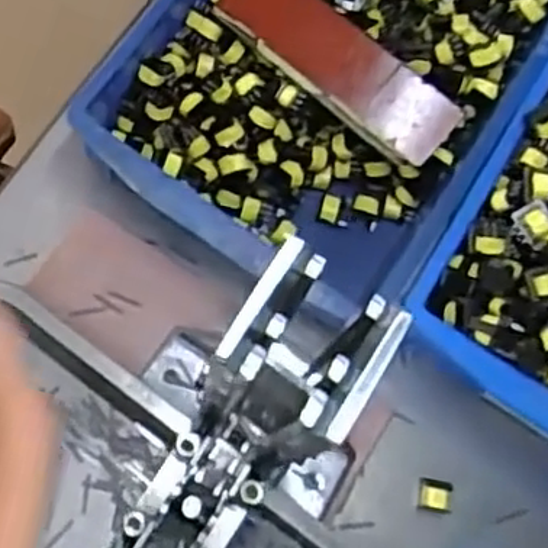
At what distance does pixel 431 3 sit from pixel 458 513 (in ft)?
1.113

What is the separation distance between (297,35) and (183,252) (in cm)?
17.3

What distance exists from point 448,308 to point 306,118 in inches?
6.38

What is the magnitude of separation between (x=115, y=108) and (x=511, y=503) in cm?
36.4

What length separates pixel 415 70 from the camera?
1.964ft

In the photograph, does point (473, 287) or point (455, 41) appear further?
point (455, 41)

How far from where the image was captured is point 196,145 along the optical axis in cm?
60.1

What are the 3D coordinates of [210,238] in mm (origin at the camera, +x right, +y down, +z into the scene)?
(-40, -23, 548)

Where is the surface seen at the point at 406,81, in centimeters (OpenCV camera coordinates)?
(8.8, -12.8, 58.0)

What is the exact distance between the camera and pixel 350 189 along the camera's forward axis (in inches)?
25.10

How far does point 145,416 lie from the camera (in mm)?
575

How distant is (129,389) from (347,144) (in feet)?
0.722

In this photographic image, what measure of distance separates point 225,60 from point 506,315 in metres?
0.249

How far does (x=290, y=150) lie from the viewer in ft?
2.058

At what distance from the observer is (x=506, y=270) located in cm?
54.6

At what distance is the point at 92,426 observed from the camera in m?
0.584

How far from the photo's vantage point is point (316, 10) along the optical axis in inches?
23.16

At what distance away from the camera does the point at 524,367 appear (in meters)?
0.546

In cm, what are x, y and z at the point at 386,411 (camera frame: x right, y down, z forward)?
(7.2, 8.7, 61.6)

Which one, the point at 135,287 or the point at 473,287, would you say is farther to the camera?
the point at 135,287
